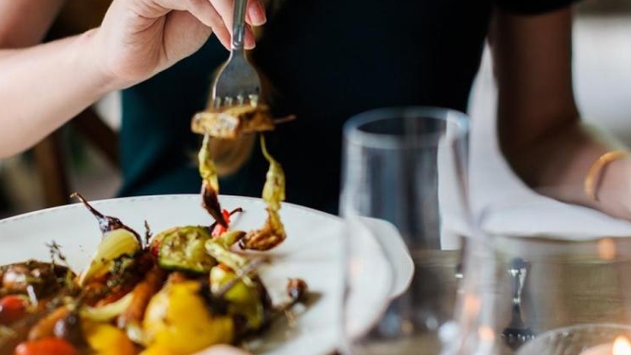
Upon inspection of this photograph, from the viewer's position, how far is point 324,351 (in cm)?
60

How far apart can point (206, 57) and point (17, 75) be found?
0.85 feet

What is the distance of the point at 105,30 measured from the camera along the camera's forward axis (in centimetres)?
92

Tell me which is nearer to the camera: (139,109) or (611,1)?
(139,109)

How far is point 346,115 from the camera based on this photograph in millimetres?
1293

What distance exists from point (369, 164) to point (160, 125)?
34.0 inches

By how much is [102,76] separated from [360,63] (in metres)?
0.43

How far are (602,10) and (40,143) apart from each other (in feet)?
14.0

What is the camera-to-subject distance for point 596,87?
13.6 feet

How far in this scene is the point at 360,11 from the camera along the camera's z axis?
126cm

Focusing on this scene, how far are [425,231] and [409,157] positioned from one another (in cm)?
4

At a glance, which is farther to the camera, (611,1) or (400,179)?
(611,1)

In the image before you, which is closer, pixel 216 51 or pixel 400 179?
pixel 400 179

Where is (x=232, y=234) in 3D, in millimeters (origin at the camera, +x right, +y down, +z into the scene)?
(-64, 44, 750)

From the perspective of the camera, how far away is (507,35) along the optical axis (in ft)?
4.59

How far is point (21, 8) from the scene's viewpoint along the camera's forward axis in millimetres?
1177

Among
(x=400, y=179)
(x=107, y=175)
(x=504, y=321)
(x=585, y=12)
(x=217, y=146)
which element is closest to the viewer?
(x=400, y=179)

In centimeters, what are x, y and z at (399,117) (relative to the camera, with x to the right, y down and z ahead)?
(5, -3, 52)

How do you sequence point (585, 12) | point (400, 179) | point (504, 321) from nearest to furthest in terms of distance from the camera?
point (400, 179)
point (504, 321)
point (585, 12)

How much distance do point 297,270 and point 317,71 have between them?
58cm

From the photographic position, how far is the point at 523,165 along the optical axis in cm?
136

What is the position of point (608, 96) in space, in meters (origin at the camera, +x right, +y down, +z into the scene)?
(1.23, -0.34, 4.03)

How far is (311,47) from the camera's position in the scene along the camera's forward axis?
4.14 feet
